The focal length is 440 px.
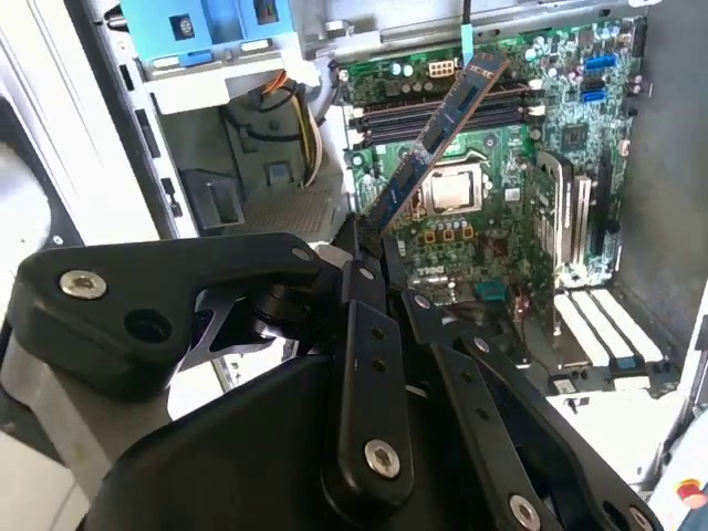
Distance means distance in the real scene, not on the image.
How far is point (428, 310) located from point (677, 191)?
0.310 metres

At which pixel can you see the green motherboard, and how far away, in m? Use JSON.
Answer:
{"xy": [499, 221], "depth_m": 0.420}

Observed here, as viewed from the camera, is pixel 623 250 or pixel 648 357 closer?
pixel 648 357

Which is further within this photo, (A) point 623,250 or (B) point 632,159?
(A) point 623,250

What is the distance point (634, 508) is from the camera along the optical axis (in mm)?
77

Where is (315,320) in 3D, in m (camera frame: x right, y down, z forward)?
(-0.009, 0.014, 0.111)

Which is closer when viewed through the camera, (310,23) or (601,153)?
(310,23)

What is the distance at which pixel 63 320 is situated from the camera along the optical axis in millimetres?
63

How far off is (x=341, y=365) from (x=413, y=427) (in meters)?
0.018

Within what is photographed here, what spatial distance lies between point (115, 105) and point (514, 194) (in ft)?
1.078

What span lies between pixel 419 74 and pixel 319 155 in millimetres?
108

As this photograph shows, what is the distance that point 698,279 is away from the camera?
31.4 centimetres

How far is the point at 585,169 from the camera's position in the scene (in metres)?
0.392

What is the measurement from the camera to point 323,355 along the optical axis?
0.089 m

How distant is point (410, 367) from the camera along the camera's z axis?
0.102 metres

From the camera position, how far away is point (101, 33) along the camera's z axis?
0.720ft

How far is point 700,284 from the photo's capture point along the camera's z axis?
0.312 metres

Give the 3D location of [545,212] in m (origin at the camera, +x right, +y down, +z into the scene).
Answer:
(0.158, -0.042, 0.356)

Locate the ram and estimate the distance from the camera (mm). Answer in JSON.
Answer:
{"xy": [438, 135], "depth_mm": 155}
